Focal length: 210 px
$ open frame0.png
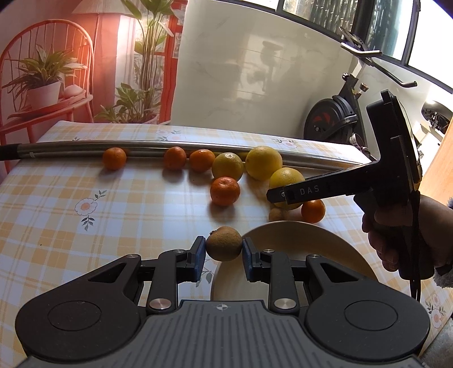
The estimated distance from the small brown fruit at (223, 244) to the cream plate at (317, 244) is 15.5 centimeters.
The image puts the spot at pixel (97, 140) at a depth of 30.3 centimeters.
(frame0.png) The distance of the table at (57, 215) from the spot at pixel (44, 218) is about 2.0 centimeters.
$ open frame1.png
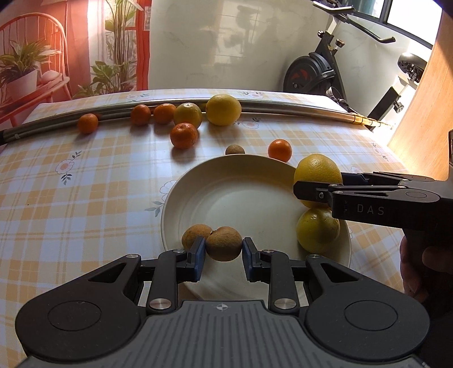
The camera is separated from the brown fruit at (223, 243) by 14.1 centimeters.
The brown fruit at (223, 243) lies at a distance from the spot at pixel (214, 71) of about 149.0 centimeters.
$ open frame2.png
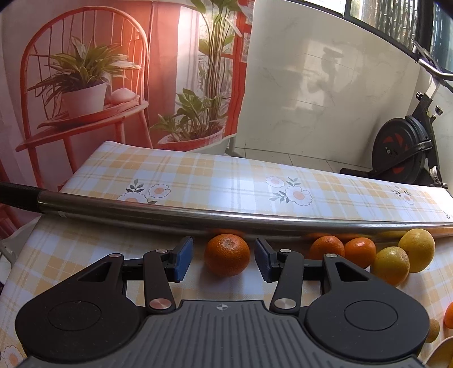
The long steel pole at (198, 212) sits 19.5 centimeters from the camera.
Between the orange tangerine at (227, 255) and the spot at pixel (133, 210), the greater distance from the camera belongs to the spot at pixel (133, 210).
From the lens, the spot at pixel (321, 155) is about 138.7 centimeters away.
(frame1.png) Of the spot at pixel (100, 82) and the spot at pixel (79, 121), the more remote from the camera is the spot at pixel (100, 82).
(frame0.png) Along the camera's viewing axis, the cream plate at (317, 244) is 23.8 centimeters out.
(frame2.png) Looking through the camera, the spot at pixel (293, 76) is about 104.8 centimeters away.
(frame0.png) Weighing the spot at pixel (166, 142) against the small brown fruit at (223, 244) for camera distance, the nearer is the small brown fruit at (223, 244).
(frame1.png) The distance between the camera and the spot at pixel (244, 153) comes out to 28.7 centimeters.
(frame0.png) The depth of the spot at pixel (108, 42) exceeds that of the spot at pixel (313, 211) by 32.6 centimeters.
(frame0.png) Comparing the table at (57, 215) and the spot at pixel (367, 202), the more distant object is the table at (57, 215).
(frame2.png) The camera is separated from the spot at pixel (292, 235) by 19.6 centimeters.
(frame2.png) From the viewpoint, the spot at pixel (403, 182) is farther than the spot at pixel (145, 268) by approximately 79.1 centimeters.
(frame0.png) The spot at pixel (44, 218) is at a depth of 19.6 centimeters.
